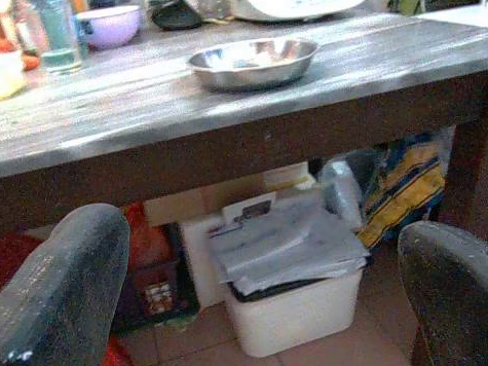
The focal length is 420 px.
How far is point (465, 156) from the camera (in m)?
0.615
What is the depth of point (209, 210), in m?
1.023
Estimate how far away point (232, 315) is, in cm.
95.4
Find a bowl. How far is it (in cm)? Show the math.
Location: (269, 70)
Opposite edges: (193, 71), (311, 58)
Size in the image = sqrt((311 - 193)^2 + (71 - 58)^2) = 119 px
Real size: about 12.9 cm
Distance = focal length * real size / size in the image = 420 * 12.9 / 119 = 45.5 cm
